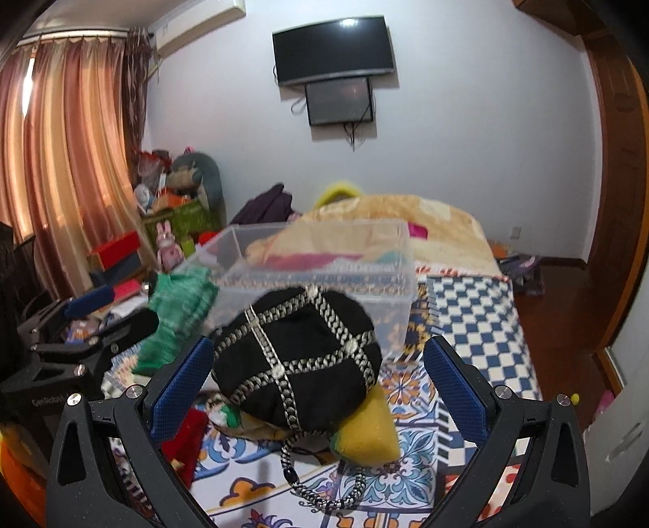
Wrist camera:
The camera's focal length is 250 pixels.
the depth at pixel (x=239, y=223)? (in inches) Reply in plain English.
The camera sees pixel (x=239, y=223) at a depth of 37.7 inches.

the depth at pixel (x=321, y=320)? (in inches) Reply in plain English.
The camera sees pixel (x=321, y=320) at a depth of 6.4 inches.

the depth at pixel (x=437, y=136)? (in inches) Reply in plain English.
The camera sees pixel (x=437, y=136) at a depth of 49.6 inches.

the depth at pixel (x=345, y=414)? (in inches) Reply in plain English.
The camera sees pixel (x=345, y=414) at a depth of 5.0 inches.

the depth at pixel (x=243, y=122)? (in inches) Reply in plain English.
The camera sees pixel (x=243, y=122) at a depth of 59.2 inches.

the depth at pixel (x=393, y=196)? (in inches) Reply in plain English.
The camera sees pixel (x=393, y=196) at a depth of 33.2 inches.

